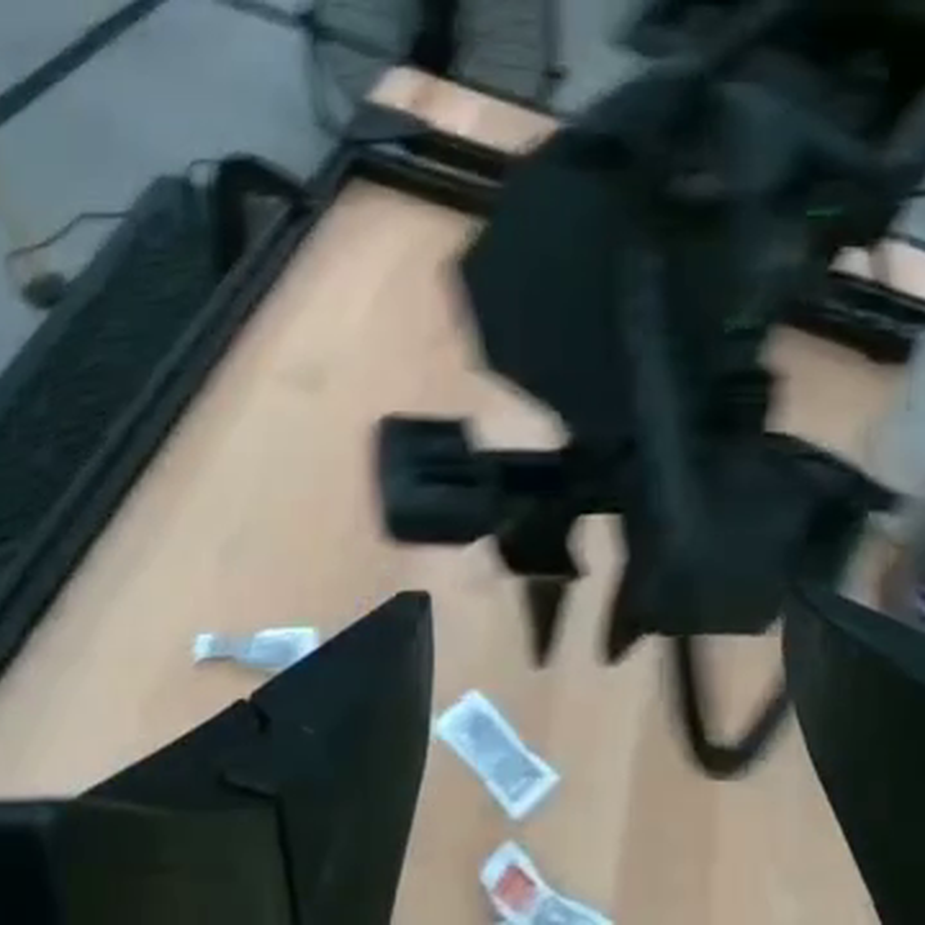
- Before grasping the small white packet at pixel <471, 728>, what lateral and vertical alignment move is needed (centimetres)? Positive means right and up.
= -3.8, -20.7
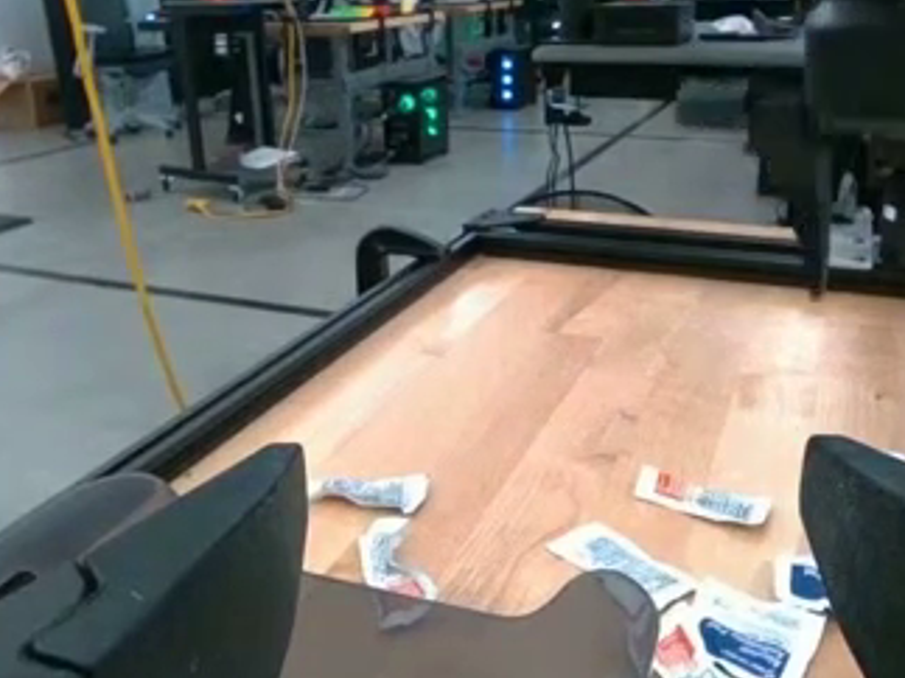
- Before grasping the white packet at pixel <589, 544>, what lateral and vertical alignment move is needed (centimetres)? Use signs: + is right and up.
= 4.4, -17.8
